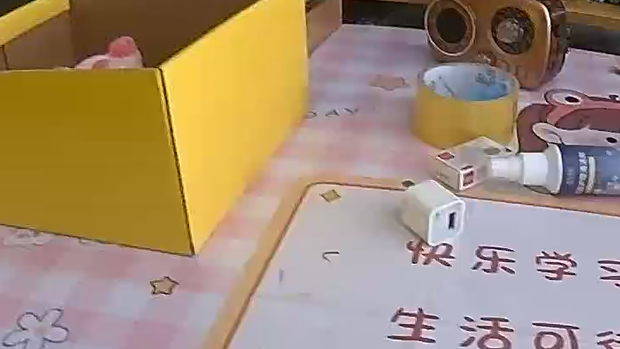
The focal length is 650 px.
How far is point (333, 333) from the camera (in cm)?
32.5
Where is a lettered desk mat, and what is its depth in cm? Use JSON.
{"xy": [597, 321], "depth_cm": 32.8}
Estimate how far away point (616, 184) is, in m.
0.411
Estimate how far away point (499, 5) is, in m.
0.548
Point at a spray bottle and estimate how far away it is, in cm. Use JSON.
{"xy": [579, 171], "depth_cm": 40.7}
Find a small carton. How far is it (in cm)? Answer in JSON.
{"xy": [472, 162], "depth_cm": 43.2}
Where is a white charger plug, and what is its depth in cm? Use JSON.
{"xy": [435, 211], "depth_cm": 36.7}
